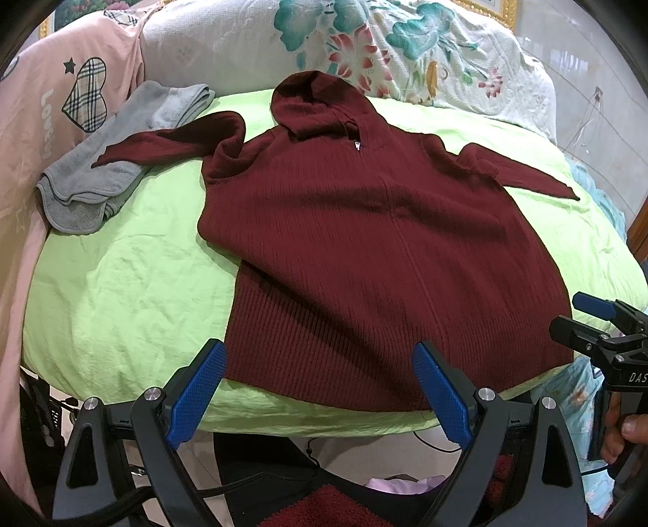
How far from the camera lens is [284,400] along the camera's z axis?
7.47 inches

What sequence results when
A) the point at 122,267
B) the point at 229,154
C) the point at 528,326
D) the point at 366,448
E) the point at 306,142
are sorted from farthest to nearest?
the point at 366,448 > the point at 306,142 > the point at 229,154 > the point at 122,267 > the point at 528,326

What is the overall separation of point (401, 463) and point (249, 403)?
34.07 inches

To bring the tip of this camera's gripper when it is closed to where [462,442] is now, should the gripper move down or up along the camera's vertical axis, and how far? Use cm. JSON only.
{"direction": "down", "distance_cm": 1.9}

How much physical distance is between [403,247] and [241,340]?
19.5cm

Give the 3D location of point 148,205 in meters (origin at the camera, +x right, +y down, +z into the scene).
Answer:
(-0.264, -0.105, 0.315)

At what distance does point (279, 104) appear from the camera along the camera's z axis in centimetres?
46.8

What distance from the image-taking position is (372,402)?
0.626 feet

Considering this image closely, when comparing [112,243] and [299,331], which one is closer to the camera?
[299,331]

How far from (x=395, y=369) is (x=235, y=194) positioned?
11.13 inches

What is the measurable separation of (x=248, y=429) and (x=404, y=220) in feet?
0.959

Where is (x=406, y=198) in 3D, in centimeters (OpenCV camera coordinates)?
(11.6, -9.7, 30.1)

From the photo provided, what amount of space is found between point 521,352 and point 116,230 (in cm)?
55.3

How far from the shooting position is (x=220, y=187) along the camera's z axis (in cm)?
32.1

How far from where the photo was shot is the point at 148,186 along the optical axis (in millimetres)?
342

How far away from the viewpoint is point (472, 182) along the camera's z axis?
0.347 m

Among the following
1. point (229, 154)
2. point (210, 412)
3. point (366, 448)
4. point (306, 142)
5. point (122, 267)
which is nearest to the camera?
point (210, 412)

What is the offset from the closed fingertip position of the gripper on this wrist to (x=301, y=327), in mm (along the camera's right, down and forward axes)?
(-14, 13, 83)

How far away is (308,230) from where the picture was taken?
0.274 meters

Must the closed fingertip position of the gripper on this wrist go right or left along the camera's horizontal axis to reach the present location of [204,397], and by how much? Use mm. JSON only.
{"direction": "left", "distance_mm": 45}

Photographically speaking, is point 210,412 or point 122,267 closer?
point 210,412

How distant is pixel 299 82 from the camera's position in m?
0.463

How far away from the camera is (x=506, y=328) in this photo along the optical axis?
210 mm

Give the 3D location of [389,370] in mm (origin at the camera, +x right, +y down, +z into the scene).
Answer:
(61, 83, 197)

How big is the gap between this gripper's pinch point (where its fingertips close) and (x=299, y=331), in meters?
0.084

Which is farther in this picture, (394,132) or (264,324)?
(394,132)

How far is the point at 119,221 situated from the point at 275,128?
329 mm
